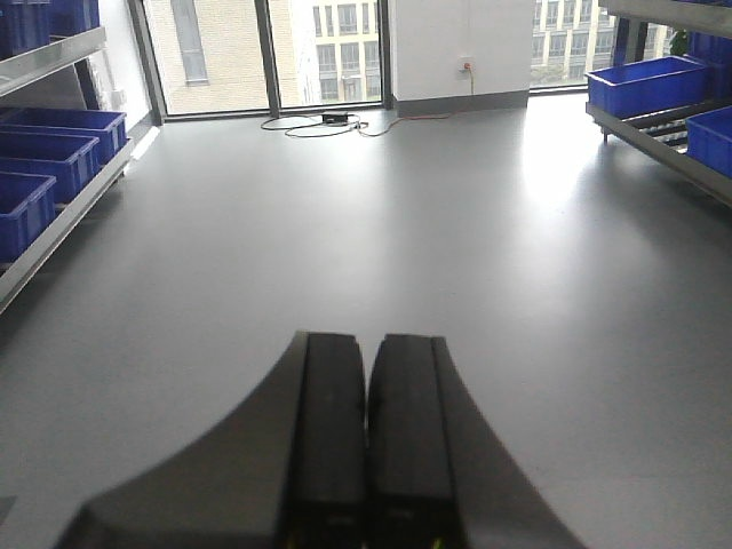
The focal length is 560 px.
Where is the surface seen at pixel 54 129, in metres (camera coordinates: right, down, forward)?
(-1.270, -0.494, 2.380)

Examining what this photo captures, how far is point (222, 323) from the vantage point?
171.3 centimetres

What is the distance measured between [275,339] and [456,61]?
102.66 inches

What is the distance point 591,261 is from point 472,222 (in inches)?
19.20

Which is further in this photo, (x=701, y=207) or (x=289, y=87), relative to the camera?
(x=289, y=87)

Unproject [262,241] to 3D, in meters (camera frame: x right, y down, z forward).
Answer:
(-0.366, -0.021, 2.203)

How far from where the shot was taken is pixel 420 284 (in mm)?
1844

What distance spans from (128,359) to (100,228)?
40.89 inches

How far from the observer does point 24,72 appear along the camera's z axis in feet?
6.428

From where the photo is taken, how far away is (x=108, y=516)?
0.067m

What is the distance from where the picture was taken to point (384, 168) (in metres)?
2.858

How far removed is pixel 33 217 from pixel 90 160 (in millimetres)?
562

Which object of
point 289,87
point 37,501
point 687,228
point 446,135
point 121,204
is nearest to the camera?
point 37,501

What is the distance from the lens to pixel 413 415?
3.86 inches

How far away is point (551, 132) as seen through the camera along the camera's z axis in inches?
126.81

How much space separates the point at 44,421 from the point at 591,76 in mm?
2800

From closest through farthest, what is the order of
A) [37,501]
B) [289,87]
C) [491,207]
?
[37,501], [491,207], [289,87]

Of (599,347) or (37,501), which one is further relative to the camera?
(599,347)

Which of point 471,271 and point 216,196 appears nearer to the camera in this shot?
point 471,271

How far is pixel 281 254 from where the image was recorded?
209.1 cm

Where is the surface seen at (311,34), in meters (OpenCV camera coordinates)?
(-0.300, -1.442, 3.831)

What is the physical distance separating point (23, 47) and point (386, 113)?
91.91 inches

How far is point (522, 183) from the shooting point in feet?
8.415
